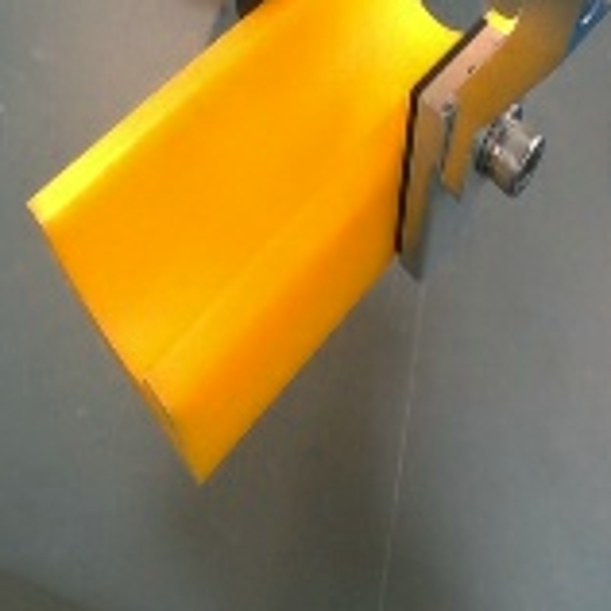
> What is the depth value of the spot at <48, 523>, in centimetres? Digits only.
18.9
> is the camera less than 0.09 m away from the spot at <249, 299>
Nope
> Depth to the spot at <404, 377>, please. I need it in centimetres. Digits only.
20.7
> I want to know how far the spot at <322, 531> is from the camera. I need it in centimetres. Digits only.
18.6
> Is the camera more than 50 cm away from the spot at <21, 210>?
Nope
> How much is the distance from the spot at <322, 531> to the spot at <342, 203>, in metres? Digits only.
0.086
